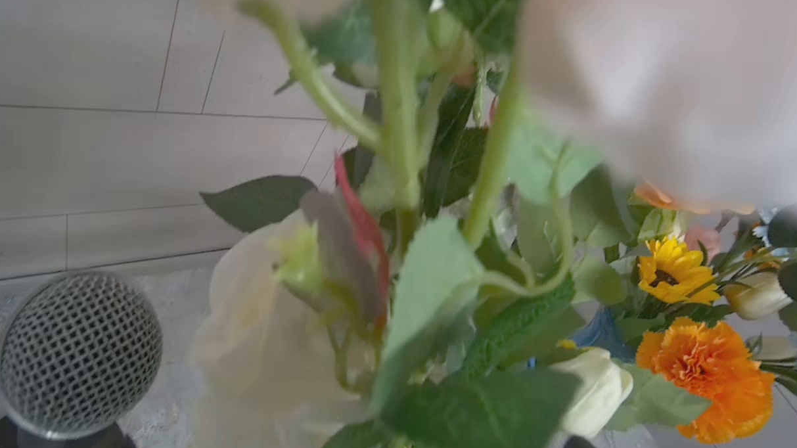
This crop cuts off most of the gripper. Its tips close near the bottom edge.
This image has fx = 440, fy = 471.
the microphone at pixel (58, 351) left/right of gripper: left
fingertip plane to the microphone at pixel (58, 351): 40 millimeters
